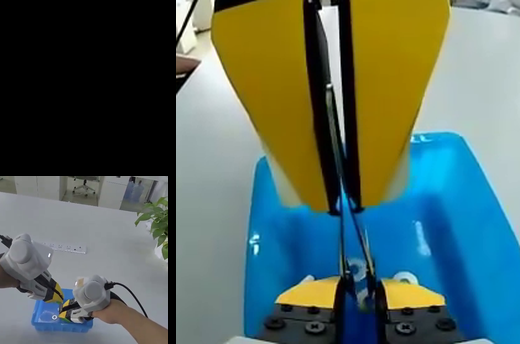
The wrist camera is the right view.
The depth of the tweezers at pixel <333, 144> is 55 millimeters.
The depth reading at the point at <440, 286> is 136 millimeters.
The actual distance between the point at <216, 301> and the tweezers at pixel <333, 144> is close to 145 millimeters.
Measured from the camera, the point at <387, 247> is 157 millimeters away.
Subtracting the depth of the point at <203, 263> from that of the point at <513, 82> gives 136 millimeters.
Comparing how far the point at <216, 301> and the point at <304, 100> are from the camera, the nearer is the point at <304, 100>.
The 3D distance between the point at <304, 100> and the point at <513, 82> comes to 352 millimeters.
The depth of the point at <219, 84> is 322 millimeters.
